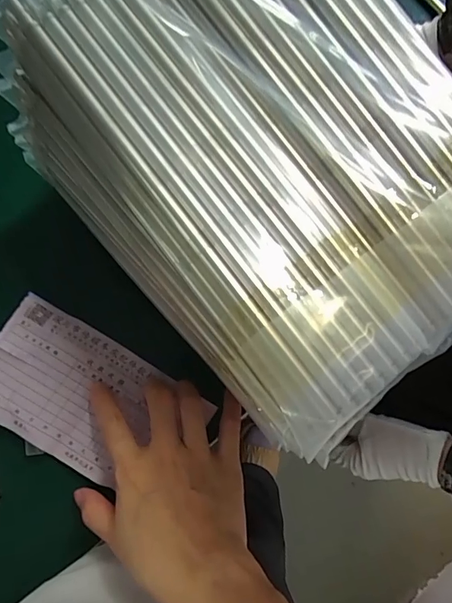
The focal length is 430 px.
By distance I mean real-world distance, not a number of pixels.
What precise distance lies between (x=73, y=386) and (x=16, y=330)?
61mm

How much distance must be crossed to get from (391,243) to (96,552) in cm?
27.6

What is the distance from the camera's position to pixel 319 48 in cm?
22.2

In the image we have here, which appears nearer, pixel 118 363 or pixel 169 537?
pixel 169 537

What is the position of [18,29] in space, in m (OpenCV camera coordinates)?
(-0.095, -0.122, 0.214)

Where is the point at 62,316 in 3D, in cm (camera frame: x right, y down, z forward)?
(-12.7, 1.5, 33.6)

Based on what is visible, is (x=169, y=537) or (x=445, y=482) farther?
(x=445, y=482)

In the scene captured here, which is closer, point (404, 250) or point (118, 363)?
point (404, 250)

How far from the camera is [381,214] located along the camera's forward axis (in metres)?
0.20

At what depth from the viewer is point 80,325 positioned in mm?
334

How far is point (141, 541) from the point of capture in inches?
9.19

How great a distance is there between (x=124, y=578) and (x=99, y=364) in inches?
5.91

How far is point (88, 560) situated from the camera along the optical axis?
27.6cm

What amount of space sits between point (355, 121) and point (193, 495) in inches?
8.69

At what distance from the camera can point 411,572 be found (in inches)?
40.02

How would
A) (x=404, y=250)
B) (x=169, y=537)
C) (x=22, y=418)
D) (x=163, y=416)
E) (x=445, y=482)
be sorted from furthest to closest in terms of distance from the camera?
(x=445, y=482) > (x=22, y=418) > (x=163, y=416) > (x=169, y=537) > (x=404, y=250)

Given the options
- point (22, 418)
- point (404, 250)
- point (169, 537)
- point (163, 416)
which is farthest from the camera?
point (22, 418)

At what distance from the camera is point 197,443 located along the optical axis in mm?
272

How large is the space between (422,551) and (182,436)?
1.08m

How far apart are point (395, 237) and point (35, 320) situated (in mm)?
263

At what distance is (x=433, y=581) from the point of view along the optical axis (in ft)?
3.20

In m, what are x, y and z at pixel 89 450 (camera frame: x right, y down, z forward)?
(-0.101, 0.112, 0.309)

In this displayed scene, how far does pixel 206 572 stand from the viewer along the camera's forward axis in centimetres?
21.3
